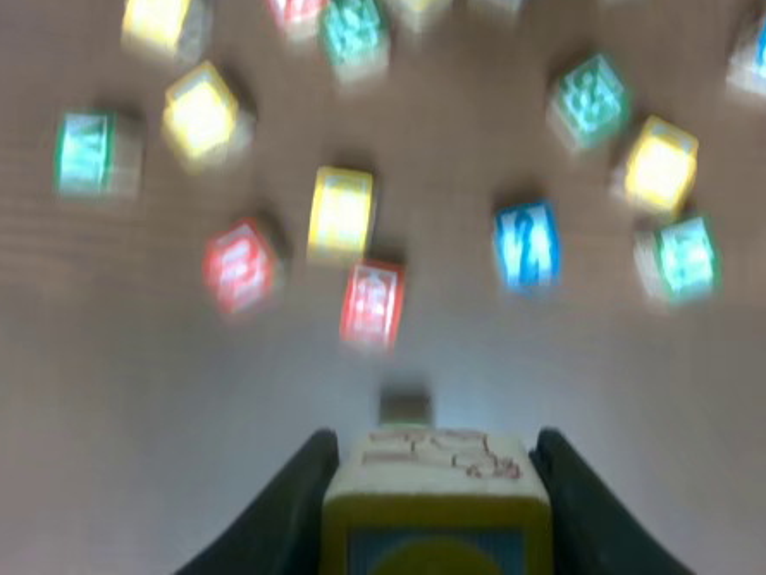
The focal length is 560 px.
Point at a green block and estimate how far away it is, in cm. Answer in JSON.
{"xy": [591, 95], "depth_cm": 28.3}
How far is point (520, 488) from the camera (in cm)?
7.4
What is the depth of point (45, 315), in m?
0.326
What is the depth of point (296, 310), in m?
0.322
